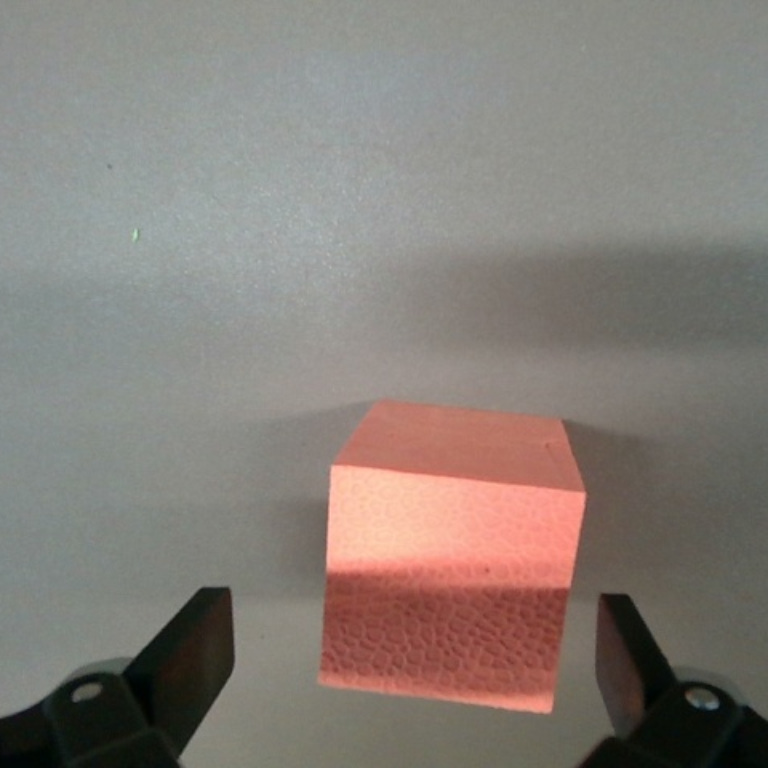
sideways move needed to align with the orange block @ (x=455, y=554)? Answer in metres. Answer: In the left-right direction, the orange block @ (x=455, y=554) is displaced from the claw by 0.010 metres right.
